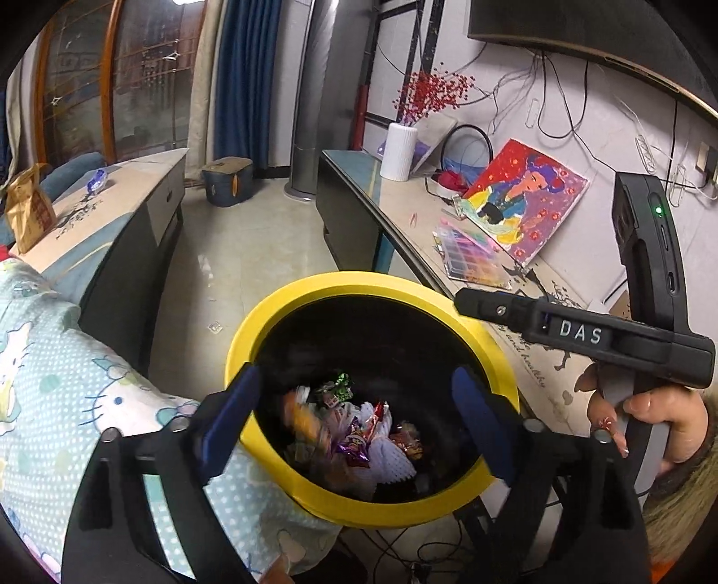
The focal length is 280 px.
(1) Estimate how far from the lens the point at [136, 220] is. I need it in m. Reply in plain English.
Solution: It's 0.600 m away.
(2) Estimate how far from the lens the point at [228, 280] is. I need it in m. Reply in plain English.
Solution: It's 1.029 m away.
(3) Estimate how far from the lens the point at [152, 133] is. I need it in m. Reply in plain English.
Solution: It's 1.417 m away.
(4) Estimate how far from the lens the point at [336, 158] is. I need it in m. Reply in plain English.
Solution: It's 0.994 m away.
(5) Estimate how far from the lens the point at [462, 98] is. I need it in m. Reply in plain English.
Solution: It's 0.679 m away.
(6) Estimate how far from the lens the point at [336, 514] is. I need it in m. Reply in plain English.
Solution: It's 0.129 m away.
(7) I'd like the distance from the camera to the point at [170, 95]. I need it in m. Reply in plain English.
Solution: Looks like 1.288 m.
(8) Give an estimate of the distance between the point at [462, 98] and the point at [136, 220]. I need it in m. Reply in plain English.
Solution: approx 1.083 m
